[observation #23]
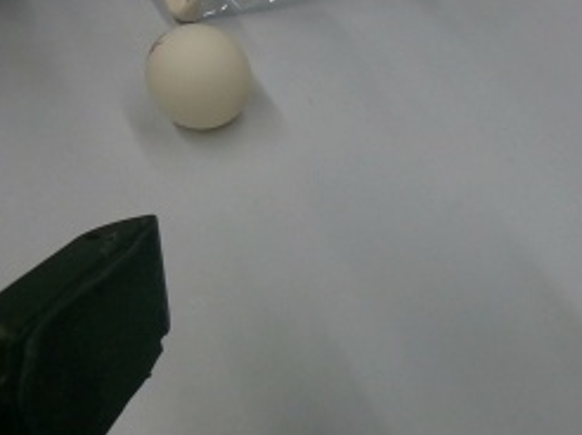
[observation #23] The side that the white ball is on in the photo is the left.
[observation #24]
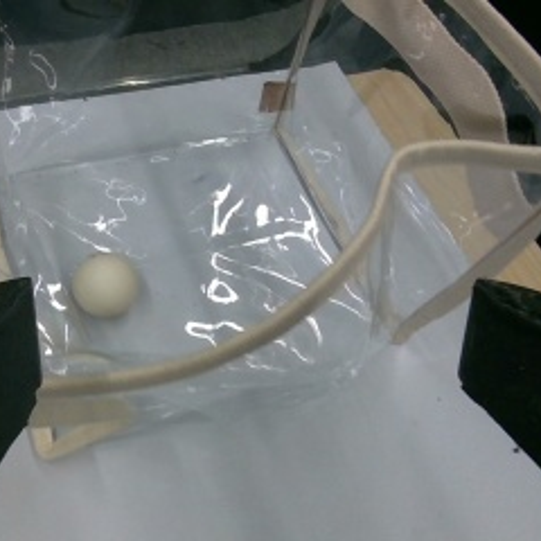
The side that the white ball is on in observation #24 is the left.
